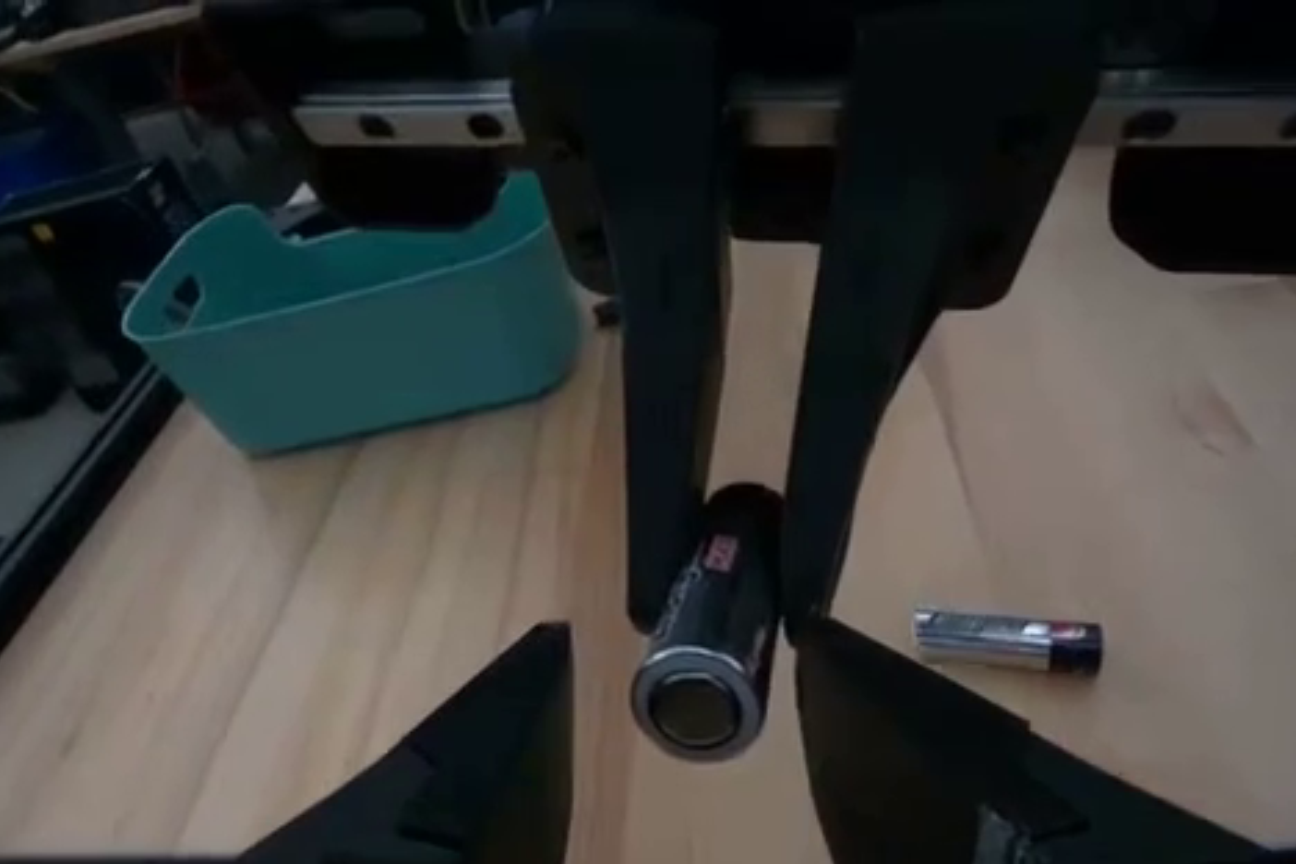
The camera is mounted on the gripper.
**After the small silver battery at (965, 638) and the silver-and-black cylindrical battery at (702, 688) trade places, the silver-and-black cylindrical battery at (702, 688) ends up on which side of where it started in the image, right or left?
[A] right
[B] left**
[A]

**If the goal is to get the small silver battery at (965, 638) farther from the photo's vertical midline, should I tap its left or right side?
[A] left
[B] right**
[A]

